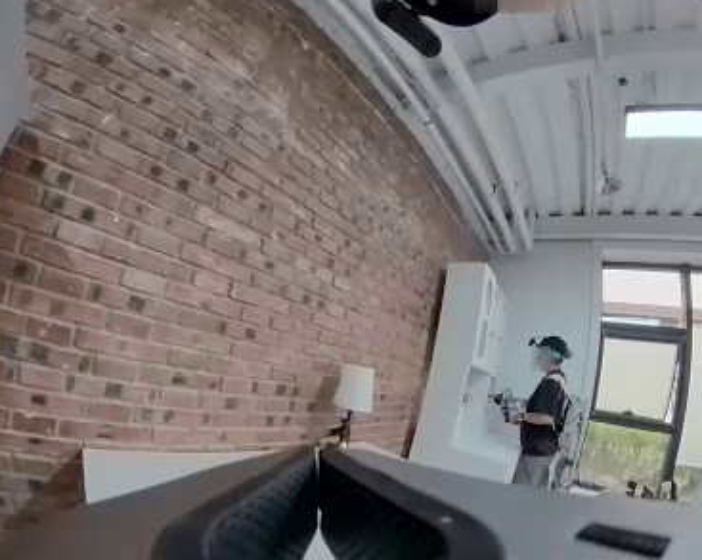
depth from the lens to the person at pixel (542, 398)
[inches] 76.7 inches.
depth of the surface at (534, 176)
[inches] 93.9 inches.
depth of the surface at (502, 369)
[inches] 108.7 inches.
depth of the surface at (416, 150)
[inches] 71.7 inches.
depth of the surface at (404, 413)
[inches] 69.8 inches.
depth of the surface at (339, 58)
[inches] 49.2 inches.
